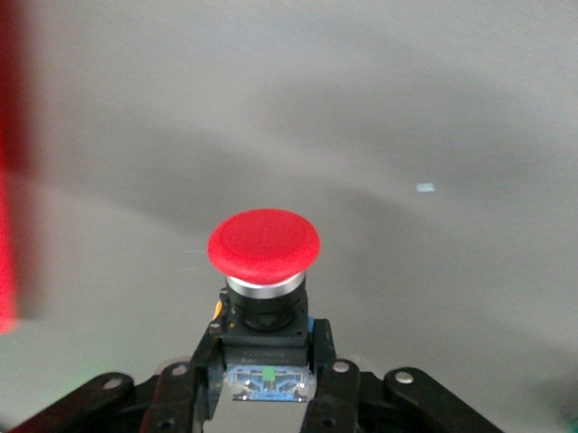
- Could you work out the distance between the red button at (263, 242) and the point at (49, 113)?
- It's about 8.1 in.
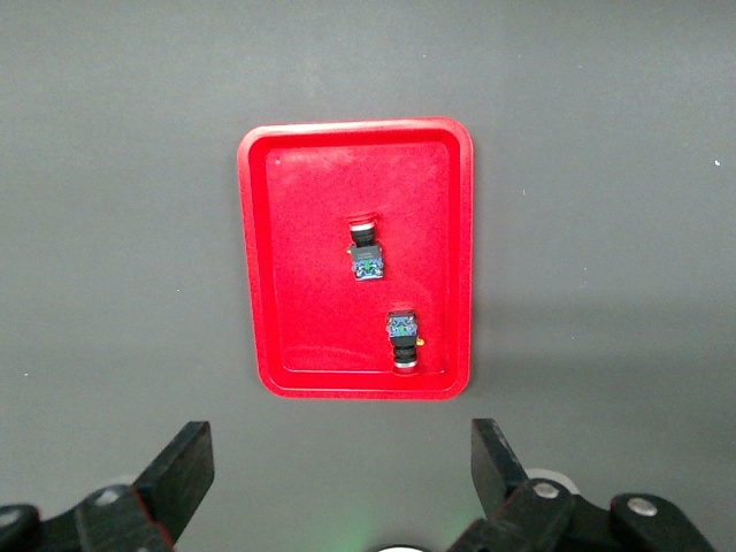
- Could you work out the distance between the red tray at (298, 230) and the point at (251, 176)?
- It's about 3.3 in.
